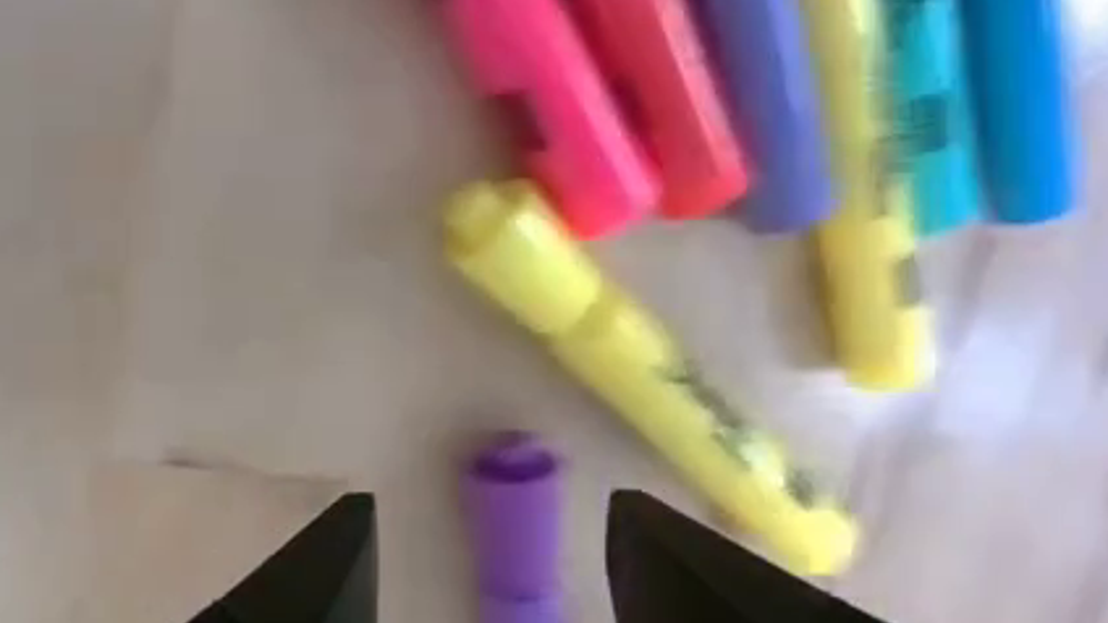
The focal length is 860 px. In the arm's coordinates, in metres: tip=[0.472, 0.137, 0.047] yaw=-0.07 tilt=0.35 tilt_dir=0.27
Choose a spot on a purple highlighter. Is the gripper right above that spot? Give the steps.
Purple highlighter: at (512, 488)
Where the gripper would land: (390, 430)
Offset right in the image ≈ 0.022 m
Offset up in the image ≈ -0.011 m
Image right, in the arm's axes = (cos(yaw), sin(yaw)) = (cos(-0.07), sin(-0.07)) = (0.998, -0.070)
Image up, in the arm's axes = (-sin(yaw), cos(yaw)) = (0.070, 0.998)
Move = offset right · image right + offset up · image up = 0.022 · (0.998, -0.070) + (-0.011) · (0.070, 0.998) = (0.021, -0.013) m
Goal = tip + move = (0.472, 0.137) + (0.021, -0.013) = (0.493, 0.124) m
Length of the move = √(0.021² + (-0.013)²) = 0.025 m
Lined up (within 0.02 m)? 0.025 ≥ 0.02, so no
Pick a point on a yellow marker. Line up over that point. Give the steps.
Yellow marker: at (517, 255)
Where the gripper would land: (390, 430)
Offset right in the image ≈ 0.018 m
Offset up in the image ≈ 0.033 m
Image right, in the arm's axes = (cos(yaw), sin(yaw)) = (cos(-0.07), sin(-0.07)) = (0.998, -0.070)
Image up, in the arm's axes = (-sin(yaw), cos(yaw)) = (0.070, 0.998)
Move = offset right · image right + offset up · image up = 0.018 · (0.998, -0.070) + 0.033 · (0.070, 0.998) = (0.020, 0.032) m
Goal = tip + move = (0.472, 0.137) + (0.020, 0.032) = (0.492, 0.169) m
Length of the move = √(0.020² + 0.032²) = 0.038 m
Lined up to begin with (within 0.02 m)? 0.038 ≥ 0.02, so no
